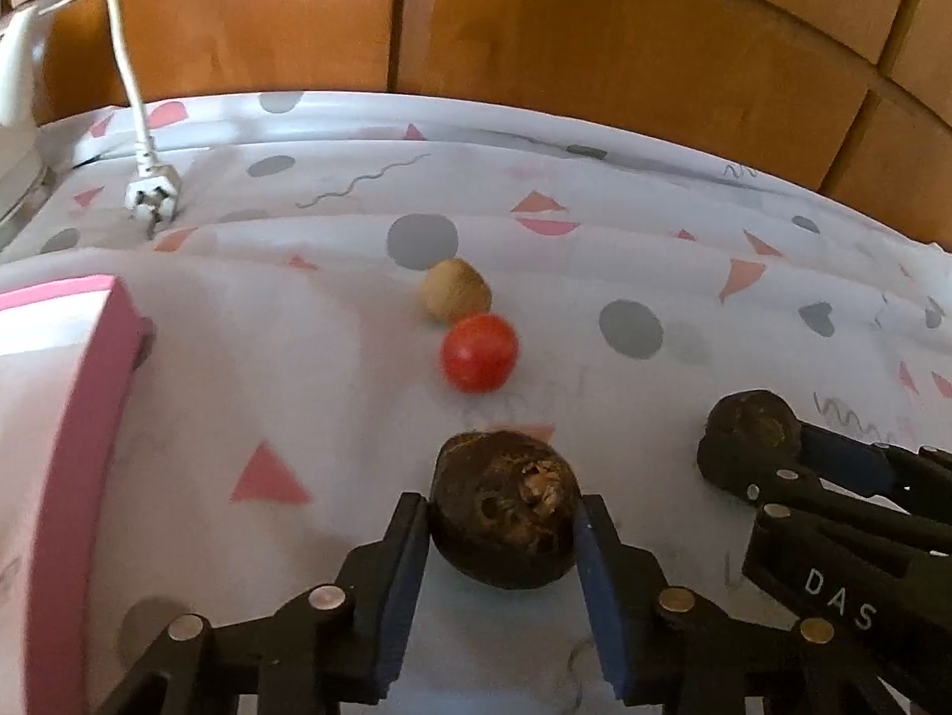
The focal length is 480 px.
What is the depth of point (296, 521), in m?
0.13
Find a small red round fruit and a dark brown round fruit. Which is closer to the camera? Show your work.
Small red round fruit: at (479, 347), depth ~ 15.4 cm
Dark brown round fruit: at (504, 499), depth ~ 11.1 cm
Compare the depths: 11.1 < 15.4
Closer to the camera: dark brown round fruit
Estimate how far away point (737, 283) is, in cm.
22.4
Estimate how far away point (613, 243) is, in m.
0.21
